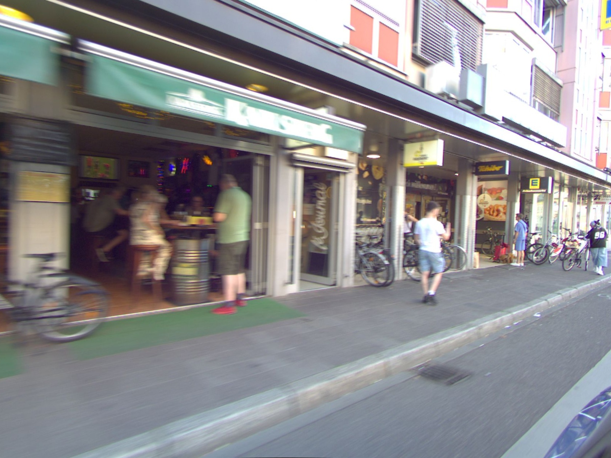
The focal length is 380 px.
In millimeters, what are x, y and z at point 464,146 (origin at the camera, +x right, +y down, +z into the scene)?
(3975, -1987, 9699)

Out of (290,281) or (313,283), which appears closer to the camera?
(290,281)

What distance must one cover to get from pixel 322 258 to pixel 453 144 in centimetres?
438

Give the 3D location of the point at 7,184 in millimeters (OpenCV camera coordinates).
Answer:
(-6262, -893, 7638)

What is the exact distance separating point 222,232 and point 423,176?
11190mm

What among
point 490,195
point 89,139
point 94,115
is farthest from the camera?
point 490,195

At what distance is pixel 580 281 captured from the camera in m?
9.67

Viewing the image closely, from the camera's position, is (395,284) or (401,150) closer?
(395,284)

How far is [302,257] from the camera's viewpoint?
8.11 m

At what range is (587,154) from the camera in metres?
16.0

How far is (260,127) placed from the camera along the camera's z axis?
12.1ft

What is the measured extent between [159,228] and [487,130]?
7275 millimetres

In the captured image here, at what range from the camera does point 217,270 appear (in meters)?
5.09

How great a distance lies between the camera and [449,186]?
15.9 meters

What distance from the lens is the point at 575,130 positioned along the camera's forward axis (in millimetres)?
14703

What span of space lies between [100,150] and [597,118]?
72.2ft

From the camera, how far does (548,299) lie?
748cm

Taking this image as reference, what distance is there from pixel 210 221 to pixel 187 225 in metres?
0.38

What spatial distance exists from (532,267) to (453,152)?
4737 millimetres

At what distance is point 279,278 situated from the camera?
6.15 meters

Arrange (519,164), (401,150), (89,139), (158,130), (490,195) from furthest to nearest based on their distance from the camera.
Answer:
1. (490,195)
2. (519,164)
3. (89,139)
4. (401,150)
5. (158,130)

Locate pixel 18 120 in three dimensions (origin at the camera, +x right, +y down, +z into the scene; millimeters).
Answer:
(-2889, -1047, 3659)

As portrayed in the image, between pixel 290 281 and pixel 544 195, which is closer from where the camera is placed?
pixel 290 281
